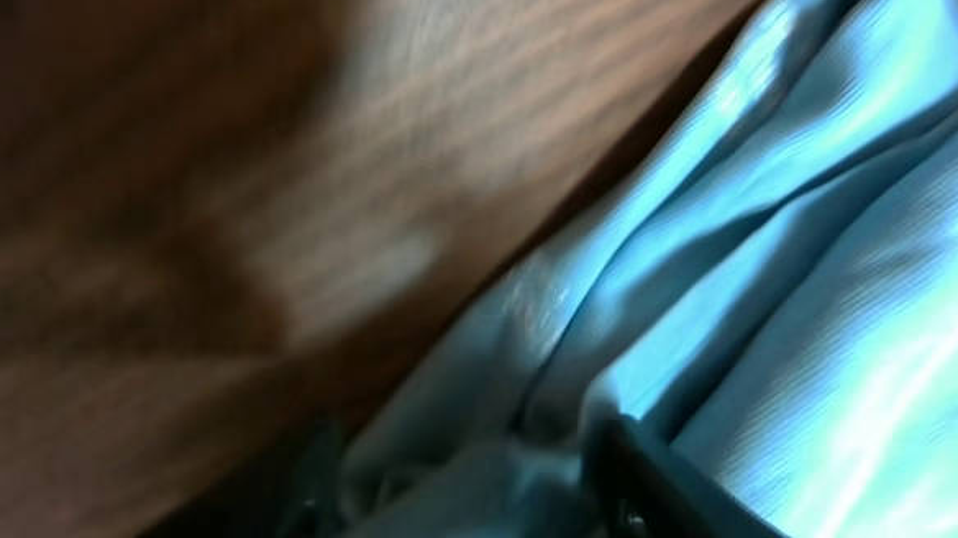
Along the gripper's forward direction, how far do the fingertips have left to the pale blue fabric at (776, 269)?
16 millimetres
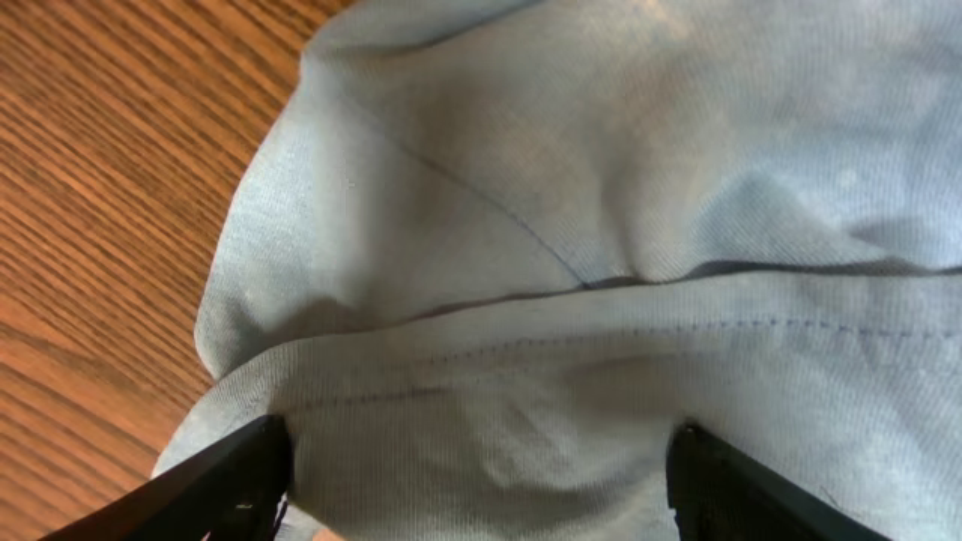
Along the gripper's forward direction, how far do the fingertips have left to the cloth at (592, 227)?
21 millimetres
